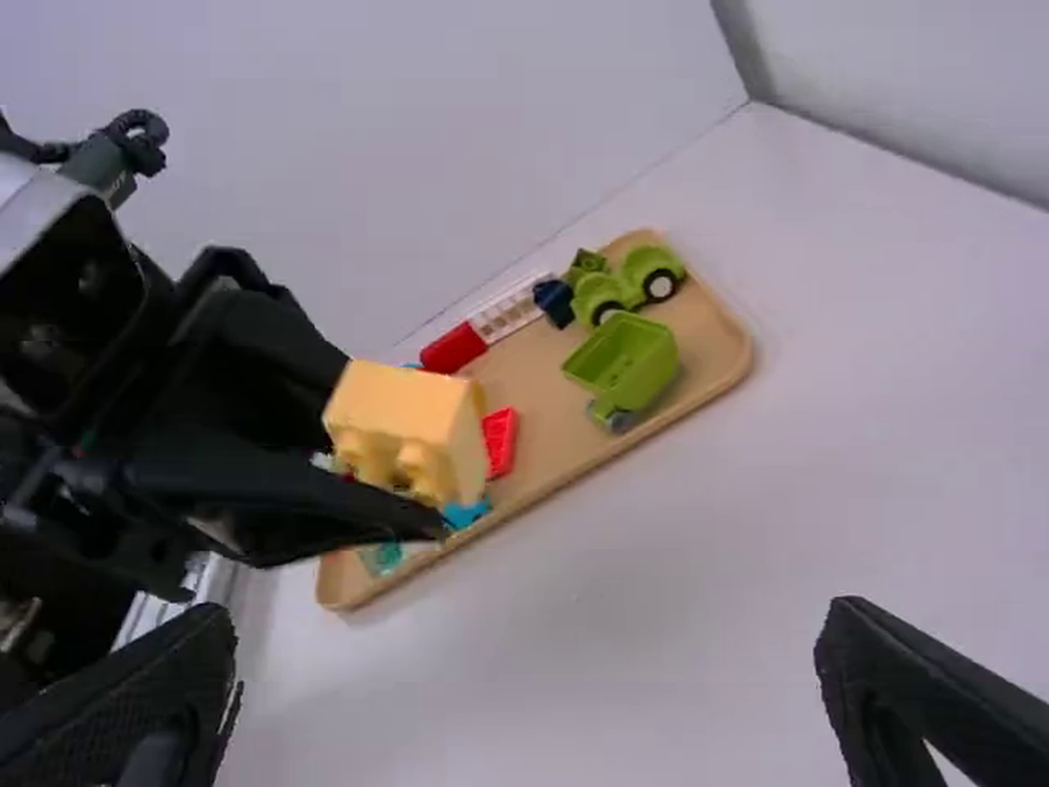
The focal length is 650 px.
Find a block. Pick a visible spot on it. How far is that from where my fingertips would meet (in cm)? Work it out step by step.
Where the fingertips would meet: pixel (531, 637), depth ≈ 9.5 cm
Block: pixel (402, 427), depth ≈ 16.5 cm
Ahead = object depth − fingertip depth = 16.5 − 9.5 = 7.0 cm
Right of the fingertips ≈ -3.3 cm
Down from the fingertips ≈ -2.8 cm
Total distance = √(ahead² + right² + down²) = √(7.0² + (-3.3)² + (-2.8)²) = 8.2 cm
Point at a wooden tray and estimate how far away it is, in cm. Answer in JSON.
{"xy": [563, 446], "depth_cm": 47.5}
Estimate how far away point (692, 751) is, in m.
0.282
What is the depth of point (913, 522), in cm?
29.7
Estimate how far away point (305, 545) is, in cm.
19.5
